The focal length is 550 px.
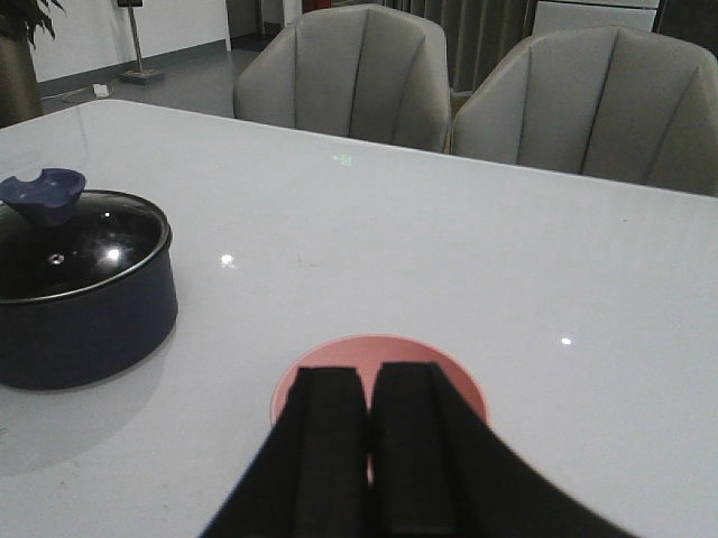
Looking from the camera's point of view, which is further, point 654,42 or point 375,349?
point 654,42

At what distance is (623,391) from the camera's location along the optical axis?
0.444m

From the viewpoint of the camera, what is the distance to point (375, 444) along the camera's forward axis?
0.310ft

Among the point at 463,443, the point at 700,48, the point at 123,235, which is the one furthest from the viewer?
the point at 700,48

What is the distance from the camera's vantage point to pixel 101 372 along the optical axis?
1.418 ft

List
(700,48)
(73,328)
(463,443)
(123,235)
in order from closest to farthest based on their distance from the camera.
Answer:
(463,443) → (73,328) → (123,235) → (700,48)

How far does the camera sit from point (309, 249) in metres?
0.626

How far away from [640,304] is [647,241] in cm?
14.5

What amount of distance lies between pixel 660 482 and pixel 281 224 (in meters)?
0.464

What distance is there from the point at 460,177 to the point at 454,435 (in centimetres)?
75.5

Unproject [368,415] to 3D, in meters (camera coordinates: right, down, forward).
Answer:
(0.002, 0.030, 0.106)

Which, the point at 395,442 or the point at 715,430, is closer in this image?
the point at 395,442

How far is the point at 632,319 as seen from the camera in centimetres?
52.5

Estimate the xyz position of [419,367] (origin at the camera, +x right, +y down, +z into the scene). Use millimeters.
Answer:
(13, 23, 116)

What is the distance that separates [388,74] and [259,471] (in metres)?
1.172

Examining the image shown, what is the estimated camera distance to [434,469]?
0.281 ft

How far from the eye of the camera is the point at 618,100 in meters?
1.034

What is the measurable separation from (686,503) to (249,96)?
107.8 cm

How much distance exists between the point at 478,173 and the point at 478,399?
0.533 m

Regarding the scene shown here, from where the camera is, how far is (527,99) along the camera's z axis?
107.8 cm

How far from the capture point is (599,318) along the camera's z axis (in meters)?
0.526

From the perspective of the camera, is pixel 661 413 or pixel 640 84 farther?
pixel 640 84

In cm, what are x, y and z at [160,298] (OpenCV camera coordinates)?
(-16.1, 3.5, 45.8)
